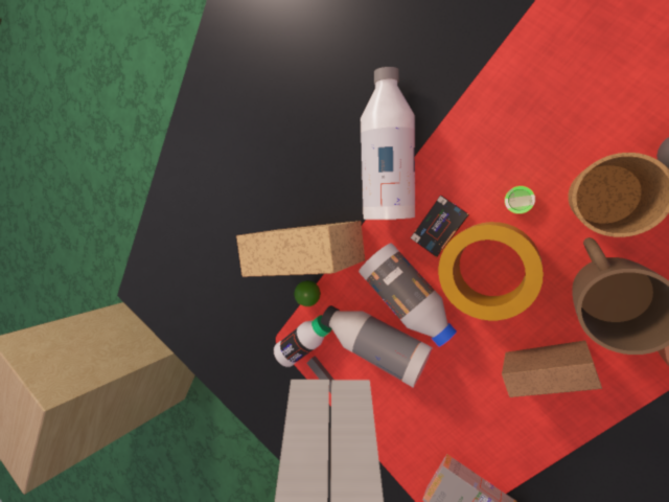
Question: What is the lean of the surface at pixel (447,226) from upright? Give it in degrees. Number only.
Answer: 90

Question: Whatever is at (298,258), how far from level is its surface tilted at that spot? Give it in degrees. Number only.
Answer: 0

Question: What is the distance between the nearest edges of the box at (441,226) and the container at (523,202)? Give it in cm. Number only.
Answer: 4.3

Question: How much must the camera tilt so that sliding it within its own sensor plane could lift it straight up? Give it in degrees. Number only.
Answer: 61

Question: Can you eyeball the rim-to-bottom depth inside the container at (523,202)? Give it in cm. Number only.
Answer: 1.3

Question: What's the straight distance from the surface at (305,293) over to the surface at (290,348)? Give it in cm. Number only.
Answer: 9.3

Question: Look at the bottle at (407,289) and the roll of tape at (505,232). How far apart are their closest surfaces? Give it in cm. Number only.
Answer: 1.3

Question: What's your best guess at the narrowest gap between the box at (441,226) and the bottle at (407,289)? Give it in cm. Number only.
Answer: 2.2

